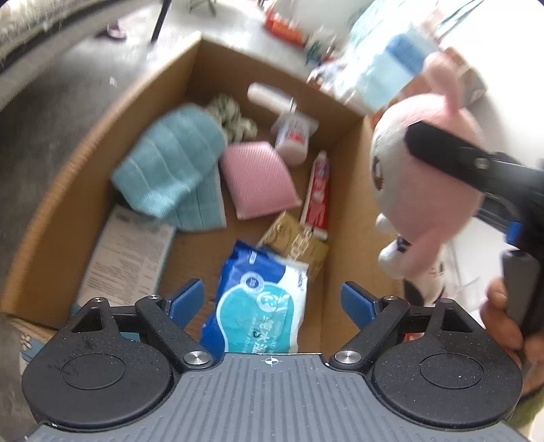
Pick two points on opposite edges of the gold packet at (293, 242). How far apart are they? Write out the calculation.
True span ≈ 7.5 cm
Opposite edges: (270, 226), (323, 263)
Span in pixels = √((323 - 270)² + (263 - 226)²) = 65 px
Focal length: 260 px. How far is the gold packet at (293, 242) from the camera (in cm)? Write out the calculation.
Distance = focal length × true span / span in pixels = 260 × 7.5 / 65 = 30.0 cm
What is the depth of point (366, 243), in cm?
26.2
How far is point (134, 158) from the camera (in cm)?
19.7
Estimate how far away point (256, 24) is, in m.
1.667
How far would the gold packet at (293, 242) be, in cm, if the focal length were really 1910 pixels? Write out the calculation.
Distance = focal length × true span / span in pixels = 1910 × 7.5 / 65 = 220.4 cm
